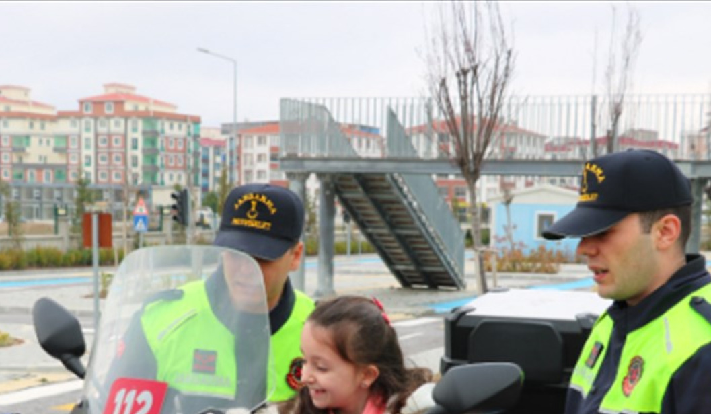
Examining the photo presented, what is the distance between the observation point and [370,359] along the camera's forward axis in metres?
2.74

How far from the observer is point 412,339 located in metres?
16.0

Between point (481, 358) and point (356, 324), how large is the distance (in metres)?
1.62

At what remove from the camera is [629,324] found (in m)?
2.69

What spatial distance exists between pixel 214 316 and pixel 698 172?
56.3 feet

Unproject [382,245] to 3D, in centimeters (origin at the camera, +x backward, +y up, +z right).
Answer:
(-2347, -88, 61)

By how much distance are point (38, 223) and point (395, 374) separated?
6879cm

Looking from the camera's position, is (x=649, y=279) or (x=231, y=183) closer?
(x=649, y=279)

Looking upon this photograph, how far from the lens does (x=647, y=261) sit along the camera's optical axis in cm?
264

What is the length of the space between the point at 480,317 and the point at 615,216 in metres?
1.70

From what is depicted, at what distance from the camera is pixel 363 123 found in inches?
839

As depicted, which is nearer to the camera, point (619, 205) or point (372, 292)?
point (619, 205)

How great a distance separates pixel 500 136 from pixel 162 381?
16.7 m

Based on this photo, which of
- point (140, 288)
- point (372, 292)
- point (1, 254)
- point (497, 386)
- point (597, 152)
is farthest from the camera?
point (1, 254)

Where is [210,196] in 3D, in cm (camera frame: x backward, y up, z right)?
(-7700, 78, -1088)

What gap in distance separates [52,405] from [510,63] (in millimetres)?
9296

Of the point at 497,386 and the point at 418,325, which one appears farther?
the point at 418,325

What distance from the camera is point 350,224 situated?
52.6 meters

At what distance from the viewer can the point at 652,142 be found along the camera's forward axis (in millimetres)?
20406

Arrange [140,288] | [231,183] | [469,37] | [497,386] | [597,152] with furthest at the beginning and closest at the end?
[231,183]
[597,152]
[469,37]
[140,288]
[497,386]

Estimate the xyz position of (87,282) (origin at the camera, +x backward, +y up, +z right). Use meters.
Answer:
(-29.34, -2.16, -7.64)

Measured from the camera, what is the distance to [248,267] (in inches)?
111

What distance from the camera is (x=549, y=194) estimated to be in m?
44.4
